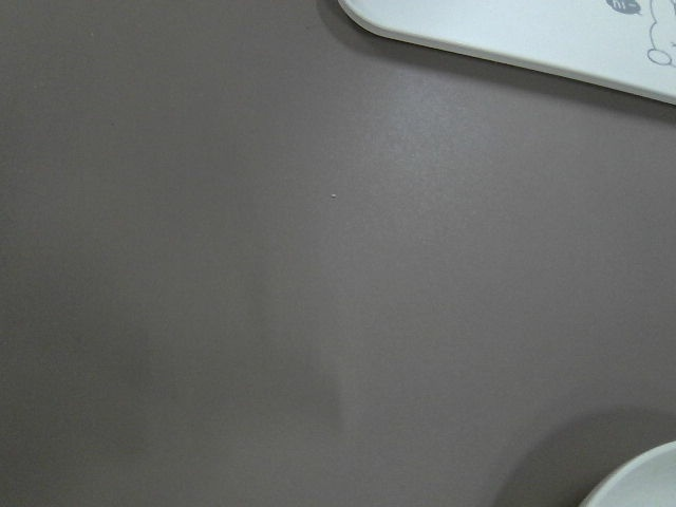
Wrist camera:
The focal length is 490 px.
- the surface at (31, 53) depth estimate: 23.3 centimetres
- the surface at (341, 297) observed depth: 23.5 centimetres
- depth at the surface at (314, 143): 25.4 centimetres
